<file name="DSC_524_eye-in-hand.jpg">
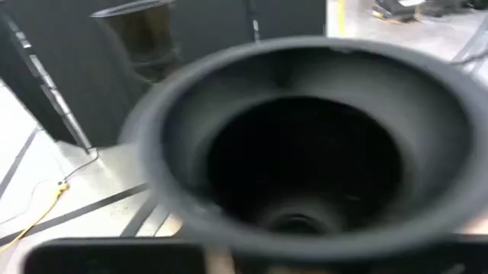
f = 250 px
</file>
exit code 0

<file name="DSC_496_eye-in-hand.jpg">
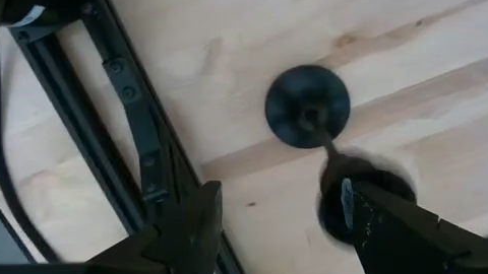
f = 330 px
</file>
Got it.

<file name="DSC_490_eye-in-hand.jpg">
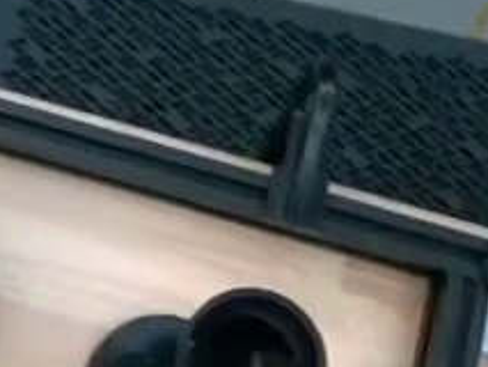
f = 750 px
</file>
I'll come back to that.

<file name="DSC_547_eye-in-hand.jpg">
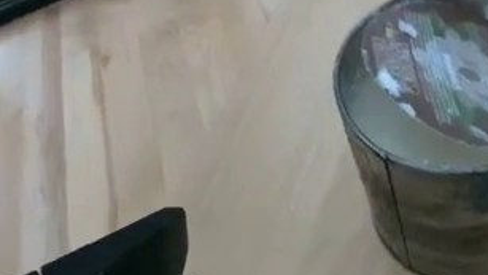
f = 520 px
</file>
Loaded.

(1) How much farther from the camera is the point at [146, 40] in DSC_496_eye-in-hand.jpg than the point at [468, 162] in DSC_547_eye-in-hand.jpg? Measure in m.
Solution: 0.14 metres
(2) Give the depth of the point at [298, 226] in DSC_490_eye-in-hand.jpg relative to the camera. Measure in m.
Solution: 0.33 metres
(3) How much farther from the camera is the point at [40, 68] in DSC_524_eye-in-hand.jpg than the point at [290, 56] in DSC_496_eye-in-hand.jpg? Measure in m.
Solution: 1.47 metres
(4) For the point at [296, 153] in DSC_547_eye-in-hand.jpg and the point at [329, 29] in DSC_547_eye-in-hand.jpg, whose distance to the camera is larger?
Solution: the point at [329, 29] in DSC_547_eye-in-hand.jpg
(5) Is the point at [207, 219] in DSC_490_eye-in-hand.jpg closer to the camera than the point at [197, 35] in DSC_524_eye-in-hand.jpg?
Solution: yes
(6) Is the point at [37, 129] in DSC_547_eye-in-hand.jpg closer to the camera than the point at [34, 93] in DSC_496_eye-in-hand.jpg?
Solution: no
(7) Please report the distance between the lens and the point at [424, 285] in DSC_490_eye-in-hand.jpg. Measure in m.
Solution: 0.35 metres
